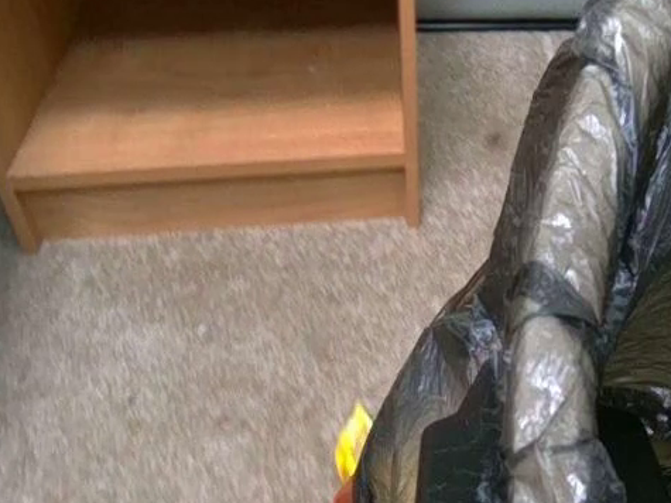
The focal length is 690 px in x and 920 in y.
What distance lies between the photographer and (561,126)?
4.77 inches

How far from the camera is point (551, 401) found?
0.105 m

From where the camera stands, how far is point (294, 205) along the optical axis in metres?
0.669

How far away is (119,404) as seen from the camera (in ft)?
1.871

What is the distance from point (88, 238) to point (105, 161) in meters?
0.067

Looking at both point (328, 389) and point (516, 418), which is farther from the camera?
point (328, 389)

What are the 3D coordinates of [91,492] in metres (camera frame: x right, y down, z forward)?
(-0.173, 0.131, 0.525)

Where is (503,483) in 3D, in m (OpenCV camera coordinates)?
(0.027, 0.028, 0.106)

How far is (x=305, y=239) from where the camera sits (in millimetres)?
661

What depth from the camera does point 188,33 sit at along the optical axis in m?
0.780

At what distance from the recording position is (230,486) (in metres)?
0.512

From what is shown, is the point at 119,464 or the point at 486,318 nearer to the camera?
the point at 486,318

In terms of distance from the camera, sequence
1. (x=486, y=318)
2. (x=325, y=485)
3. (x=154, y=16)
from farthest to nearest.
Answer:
(x=154, y=16) → (x=325, y=485) → (x=486, y=318)

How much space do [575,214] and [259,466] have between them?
1.424 ft

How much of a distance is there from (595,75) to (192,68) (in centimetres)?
65.4

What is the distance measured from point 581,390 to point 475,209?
550mm

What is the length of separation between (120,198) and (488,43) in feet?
1.408

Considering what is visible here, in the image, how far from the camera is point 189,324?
614 mm

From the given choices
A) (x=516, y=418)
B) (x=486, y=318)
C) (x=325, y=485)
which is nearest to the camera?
(x=516, y=418)

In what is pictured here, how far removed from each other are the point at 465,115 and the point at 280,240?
0.226 metres

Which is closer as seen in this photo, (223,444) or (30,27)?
(223,444)

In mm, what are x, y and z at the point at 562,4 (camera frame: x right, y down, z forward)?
(289, -237, 864)

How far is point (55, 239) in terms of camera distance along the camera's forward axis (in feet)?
2.279
